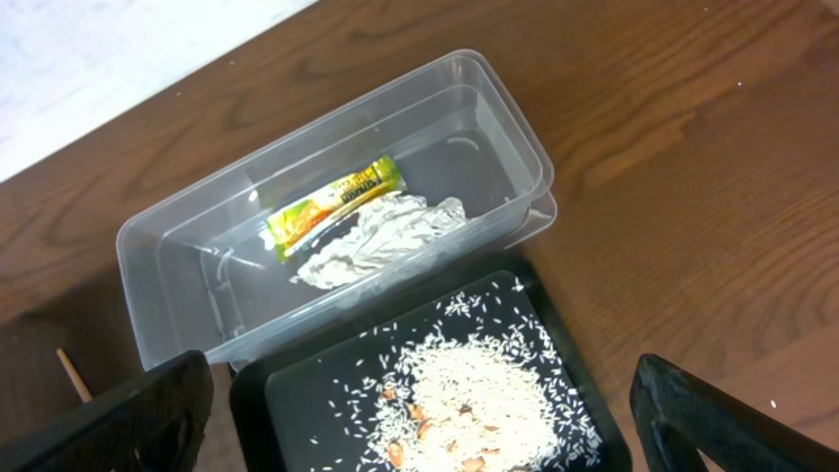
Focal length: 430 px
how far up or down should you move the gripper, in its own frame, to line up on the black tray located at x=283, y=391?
For the arm to point straight at the black tray located at x=283, y=391, its up/down shift in the tool frame is 8.3 inches down.
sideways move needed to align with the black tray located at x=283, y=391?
Laterally, the black tray located at x=283, y=391 lies away from the gripper tips by 4.7 inches left.
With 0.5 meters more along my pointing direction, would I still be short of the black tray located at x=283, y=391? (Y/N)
N
